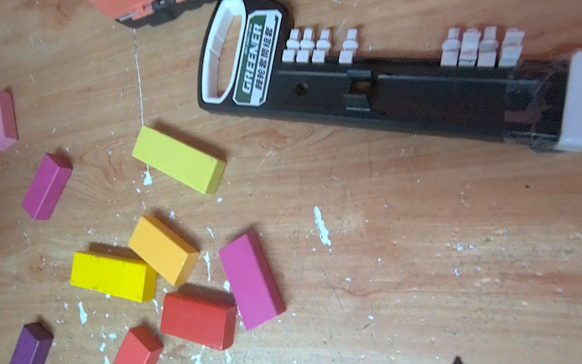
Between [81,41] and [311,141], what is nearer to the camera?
[311,141]

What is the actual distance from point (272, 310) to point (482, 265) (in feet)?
0.458

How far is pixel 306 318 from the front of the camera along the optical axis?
0.239 metres

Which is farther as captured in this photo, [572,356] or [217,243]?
[217,243]

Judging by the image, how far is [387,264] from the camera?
8.79 inches

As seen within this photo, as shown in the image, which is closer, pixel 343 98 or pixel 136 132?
pixel 343 98

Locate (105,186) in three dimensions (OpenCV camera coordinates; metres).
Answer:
(-0.182, 0.005, 0.334)

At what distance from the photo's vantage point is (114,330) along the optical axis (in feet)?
1.000

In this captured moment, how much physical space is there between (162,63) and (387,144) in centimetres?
22.7

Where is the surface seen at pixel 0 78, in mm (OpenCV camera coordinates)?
(-363, -120, 429)

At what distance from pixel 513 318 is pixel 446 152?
101 millimetres

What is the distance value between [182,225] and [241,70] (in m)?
0.131

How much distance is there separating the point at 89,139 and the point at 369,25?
294 mm

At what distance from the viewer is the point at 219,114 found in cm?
28.9

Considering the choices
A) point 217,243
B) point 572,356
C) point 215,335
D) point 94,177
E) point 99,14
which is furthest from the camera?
point 99,14

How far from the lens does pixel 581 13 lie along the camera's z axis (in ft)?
0.658

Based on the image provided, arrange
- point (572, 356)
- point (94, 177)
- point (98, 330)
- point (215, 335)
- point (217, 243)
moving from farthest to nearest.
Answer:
point (94, 177) > point (98, 330) > point (217, 243) > point (215, 335) > point (572, 356)

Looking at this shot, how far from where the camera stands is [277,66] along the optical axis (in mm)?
261

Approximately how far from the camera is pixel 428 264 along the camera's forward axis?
21.3 centimetres

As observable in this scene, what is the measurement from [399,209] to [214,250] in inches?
5.91

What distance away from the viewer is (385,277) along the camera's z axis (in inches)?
8.76

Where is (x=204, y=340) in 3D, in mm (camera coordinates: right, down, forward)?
(-66, 112, 252)

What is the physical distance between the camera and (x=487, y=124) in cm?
19.7
